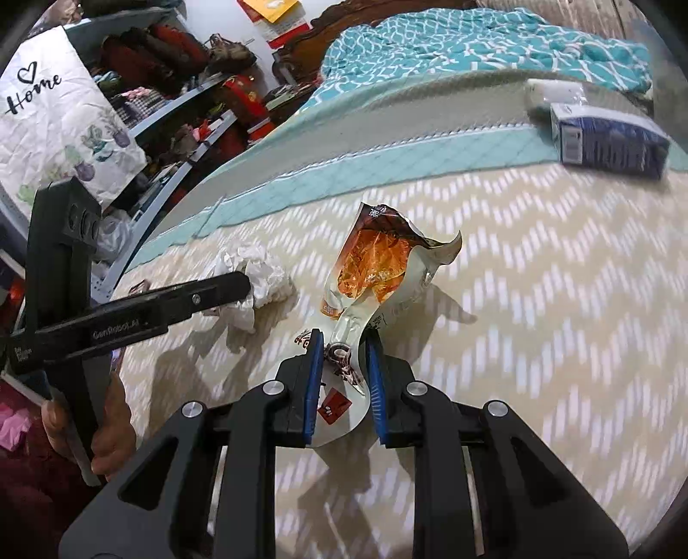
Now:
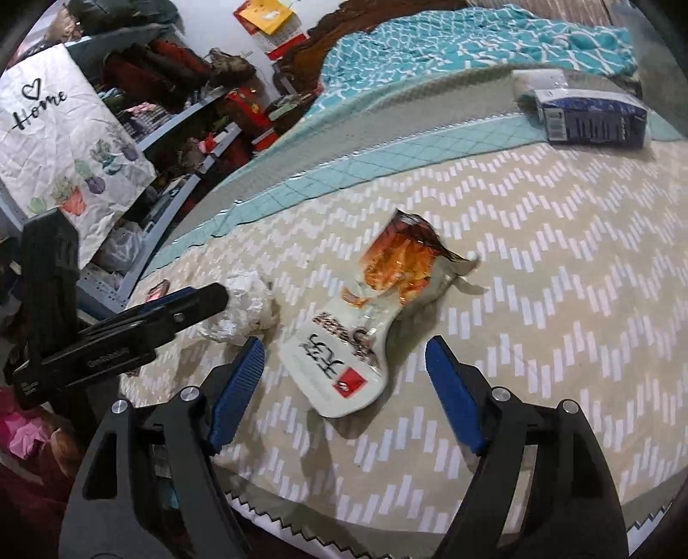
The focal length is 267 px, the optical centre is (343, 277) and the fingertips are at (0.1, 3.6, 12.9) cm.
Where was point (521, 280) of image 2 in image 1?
[519, 332]
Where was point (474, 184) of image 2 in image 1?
[476, 207]
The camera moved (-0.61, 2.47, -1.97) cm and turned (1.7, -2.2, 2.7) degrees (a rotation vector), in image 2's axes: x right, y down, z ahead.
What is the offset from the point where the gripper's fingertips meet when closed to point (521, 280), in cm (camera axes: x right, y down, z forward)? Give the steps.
In image 1: (519, 332)
Lens distortion: too large to triangulate
Estimated depth ≈ 12.2 cm
Right of the camera ≈ 9.7 cm
Down from the camera ≈ 0.1 cm
From the fingertips = (right, down, depth) - fingertips = (9.7, 0.1, 12.2) - (0.1, 3.6, 12.9) = (9.6, -3.5, -0.7) cm
Between the fingers? no
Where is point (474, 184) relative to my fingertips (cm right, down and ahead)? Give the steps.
In image 1: (476, 207)
Lens distortion: too large to triangulate
Estimated depth ≈ 18.2 cm
Right of the camera ≈ 10.3 cm
Down from the camera ≈ -7.4 cm
From the fingertips = (right, down, depth) - fingertips = (10.3, -7.4, 18.2) - (0.1, 3.6, 12.9) = (10.2, -11.0, 5.3) cm
Between the fingers? no
